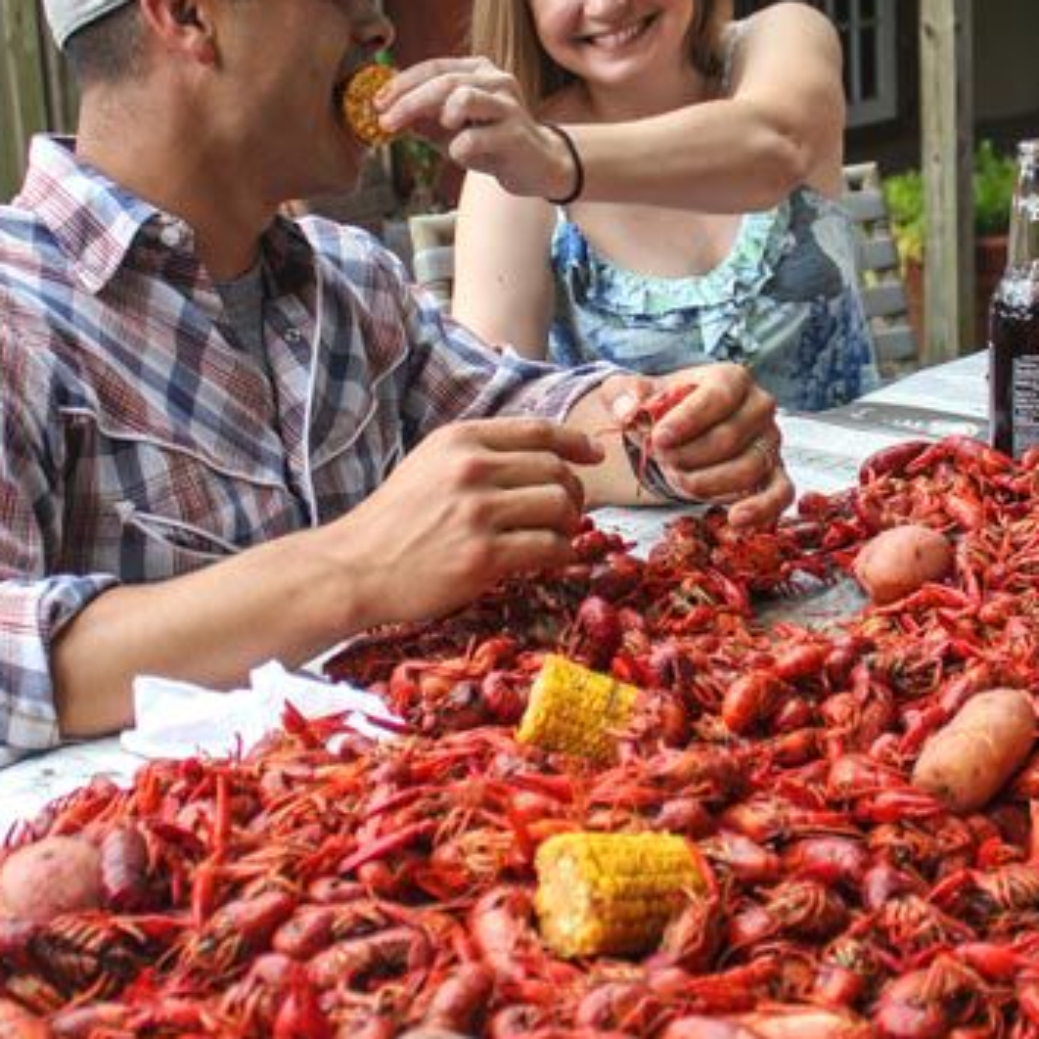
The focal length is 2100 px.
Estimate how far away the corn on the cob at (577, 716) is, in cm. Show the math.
Edge pixels: (528, 692), (628, 731)
Real size ≈ 9.4 cm
Size in the image = √((628 - 528)² + (731 - 692)²) = 107 px
Depth = focal length × real size / size in the image = 2100 × 9.4 / 107 = 184.5 cm
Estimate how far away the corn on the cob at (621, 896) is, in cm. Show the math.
Edge pixels: (535, 888), (707, 888)
Real size ≈ 12.3 cm
Size in the image = 707 - 535 = 172 px
Depth = focal length × real size / size in the image = 2100 × 12.3 / 172 = 150.2 cm
